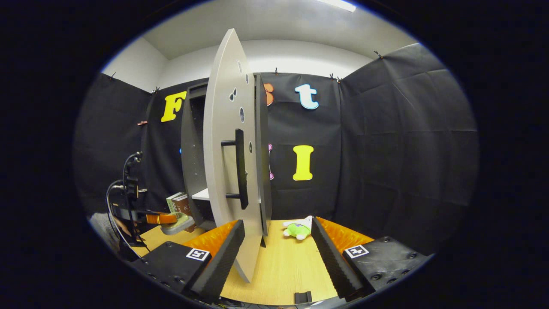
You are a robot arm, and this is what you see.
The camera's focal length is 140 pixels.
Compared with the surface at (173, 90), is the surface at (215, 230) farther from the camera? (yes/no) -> No
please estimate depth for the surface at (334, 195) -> 103.4 centimeters
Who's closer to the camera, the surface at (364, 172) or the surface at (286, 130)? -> The surface at (364, 172)
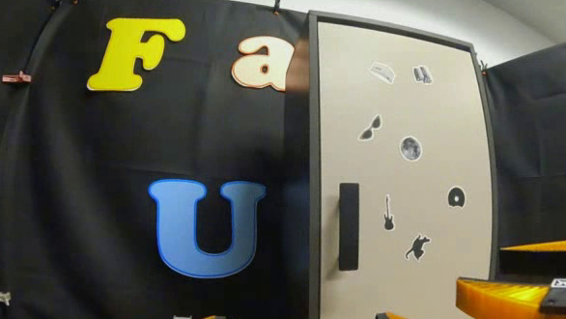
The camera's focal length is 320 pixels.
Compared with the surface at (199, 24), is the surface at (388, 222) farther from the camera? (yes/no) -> No
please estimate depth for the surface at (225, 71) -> 97.0 centimeters
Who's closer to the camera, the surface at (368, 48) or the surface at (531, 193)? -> The surface at (368, 48)
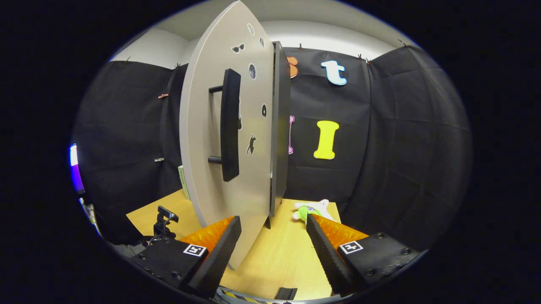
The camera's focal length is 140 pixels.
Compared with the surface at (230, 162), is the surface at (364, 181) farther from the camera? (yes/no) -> Yes
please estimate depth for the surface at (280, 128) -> 45.1 centimeters
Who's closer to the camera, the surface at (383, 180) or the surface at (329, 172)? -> The surface at (383, 180)
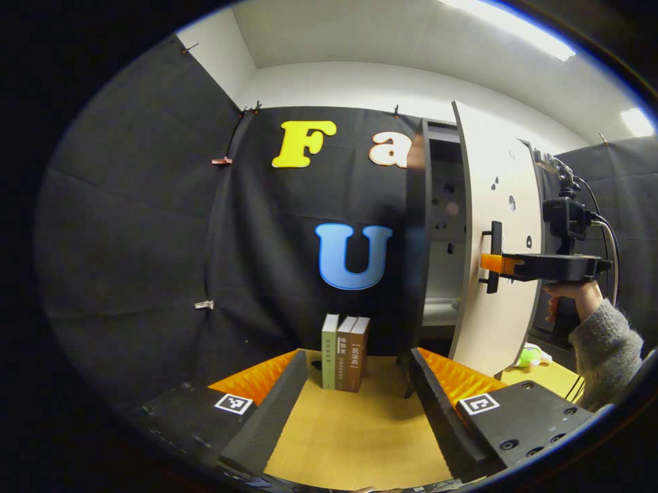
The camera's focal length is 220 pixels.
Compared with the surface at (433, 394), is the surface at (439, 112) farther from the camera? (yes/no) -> Yes
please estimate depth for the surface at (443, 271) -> 76.2 centimeters
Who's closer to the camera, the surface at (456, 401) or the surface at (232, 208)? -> The surface at (456, 401)
